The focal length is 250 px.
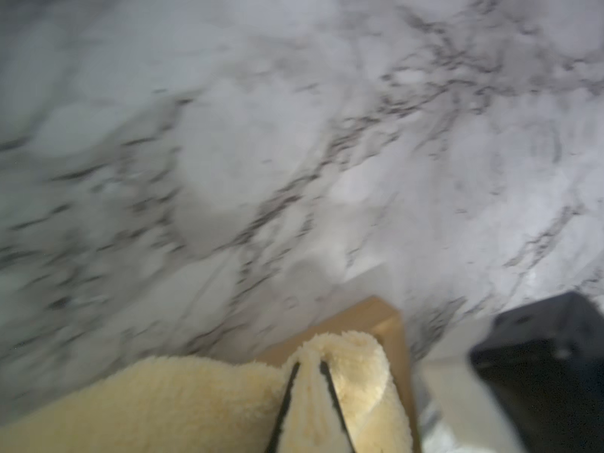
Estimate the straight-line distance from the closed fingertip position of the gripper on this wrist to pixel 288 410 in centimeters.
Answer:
2.5

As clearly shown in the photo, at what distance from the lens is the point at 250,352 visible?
100mm

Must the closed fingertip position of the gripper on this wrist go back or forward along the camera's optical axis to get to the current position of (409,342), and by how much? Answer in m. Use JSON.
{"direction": "forward", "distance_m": 0.038}

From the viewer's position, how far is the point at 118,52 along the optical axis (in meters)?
0.073

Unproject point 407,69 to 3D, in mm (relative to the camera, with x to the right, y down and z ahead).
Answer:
(47, -65, 112)

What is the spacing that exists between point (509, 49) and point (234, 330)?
7.39 inches

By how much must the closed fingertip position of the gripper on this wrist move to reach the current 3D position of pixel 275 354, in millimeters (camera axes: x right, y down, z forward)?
(-11, -4, 6)

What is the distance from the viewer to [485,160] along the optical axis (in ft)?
0.452

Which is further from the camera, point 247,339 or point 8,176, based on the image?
point 247,339

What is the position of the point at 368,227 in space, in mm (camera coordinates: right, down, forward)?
(30, 0, 114)

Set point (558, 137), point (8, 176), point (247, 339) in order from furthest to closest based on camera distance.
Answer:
point (558, 137), point (247, 339), point (8, 176)

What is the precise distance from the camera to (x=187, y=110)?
0.268 ft

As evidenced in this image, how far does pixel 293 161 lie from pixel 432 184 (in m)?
0.073

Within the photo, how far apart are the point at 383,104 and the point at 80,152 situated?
0.109 m

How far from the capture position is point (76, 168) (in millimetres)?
73

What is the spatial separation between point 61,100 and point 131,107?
16 mm

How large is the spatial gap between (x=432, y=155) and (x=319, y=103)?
6.3cm

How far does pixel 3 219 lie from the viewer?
0.068 meters

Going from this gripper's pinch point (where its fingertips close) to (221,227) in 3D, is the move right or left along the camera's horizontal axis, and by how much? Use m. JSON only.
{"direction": "left", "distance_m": 0.029}

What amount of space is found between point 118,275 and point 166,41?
6.9 cm

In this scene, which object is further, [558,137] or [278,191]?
[558,137]

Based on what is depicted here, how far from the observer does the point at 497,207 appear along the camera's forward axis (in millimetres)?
146

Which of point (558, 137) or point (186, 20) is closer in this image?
point (186, 20)

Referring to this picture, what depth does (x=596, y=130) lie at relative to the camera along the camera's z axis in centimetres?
17.6

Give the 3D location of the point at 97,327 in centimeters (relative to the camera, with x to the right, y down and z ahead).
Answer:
(-6.4, 3.0, 7.9)

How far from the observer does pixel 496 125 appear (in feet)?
0.452

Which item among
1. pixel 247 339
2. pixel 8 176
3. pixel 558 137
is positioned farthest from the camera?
pixel 558 137
